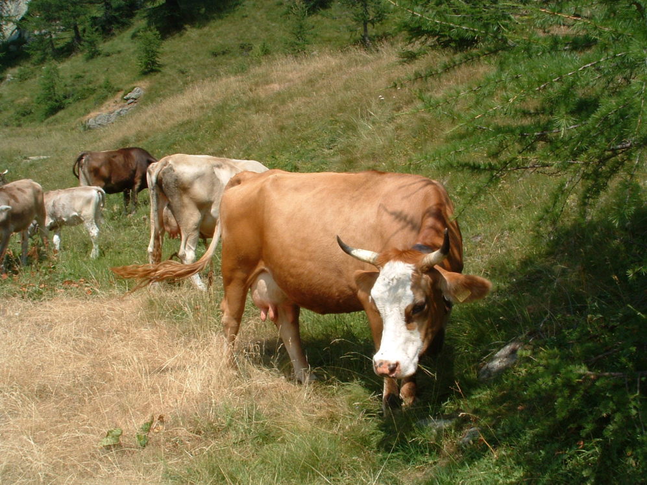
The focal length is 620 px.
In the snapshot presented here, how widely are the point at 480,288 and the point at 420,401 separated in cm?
133

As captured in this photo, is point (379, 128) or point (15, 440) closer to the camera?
point (15, 440)

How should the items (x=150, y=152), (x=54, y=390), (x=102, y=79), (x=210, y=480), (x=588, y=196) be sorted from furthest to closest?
(x=102, y=79), (x=150, y=152), (x=54, y=390), (x=210, y=480), (x=588, y=196)

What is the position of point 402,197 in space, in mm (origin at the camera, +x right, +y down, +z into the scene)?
(627, -360, 4977)

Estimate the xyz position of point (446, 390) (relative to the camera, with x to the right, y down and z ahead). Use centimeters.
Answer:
(99, 120, 505)

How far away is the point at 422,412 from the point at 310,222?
71.1 inches

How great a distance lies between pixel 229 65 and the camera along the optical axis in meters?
35.4

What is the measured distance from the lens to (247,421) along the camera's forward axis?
16.2ft

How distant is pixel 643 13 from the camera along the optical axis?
3094 mm

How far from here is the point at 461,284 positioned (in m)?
4.09

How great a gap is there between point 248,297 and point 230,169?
10.1 ft

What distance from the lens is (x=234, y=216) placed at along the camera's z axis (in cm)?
598

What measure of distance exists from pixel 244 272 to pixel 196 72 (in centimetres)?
3179

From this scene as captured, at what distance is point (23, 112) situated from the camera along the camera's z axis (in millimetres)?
41688

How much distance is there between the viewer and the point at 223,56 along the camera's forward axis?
37656 millimetres

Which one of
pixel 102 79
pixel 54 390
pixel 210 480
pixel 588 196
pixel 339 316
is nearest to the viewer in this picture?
pixel 588 196

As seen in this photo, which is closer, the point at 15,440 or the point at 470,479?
the point at 470,479

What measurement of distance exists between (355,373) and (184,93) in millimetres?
22798

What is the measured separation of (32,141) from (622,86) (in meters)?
34.5

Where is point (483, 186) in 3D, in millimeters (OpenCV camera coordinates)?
(917, -322, 3580)

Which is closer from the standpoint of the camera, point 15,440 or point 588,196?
point 588,196

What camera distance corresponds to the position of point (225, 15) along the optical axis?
43.5 metres

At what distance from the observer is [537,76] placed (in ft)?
9.96
